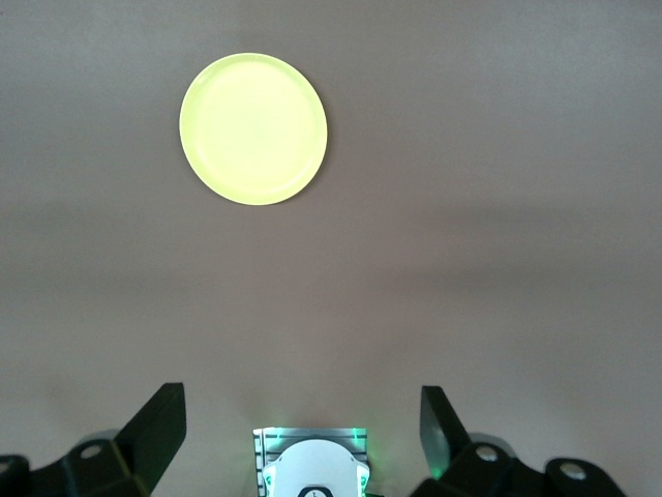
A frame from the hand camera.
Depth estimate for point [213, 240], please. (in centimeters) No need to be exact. 56 cm
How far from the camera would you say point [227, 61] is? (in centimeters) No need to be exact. 48 cm
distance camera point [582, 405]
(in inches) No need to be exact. 26 in
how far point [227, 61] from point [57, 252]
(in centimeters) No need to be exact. 36 cm
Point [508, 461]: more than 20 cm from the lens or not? no
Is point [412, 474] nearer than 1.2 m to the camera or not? yes
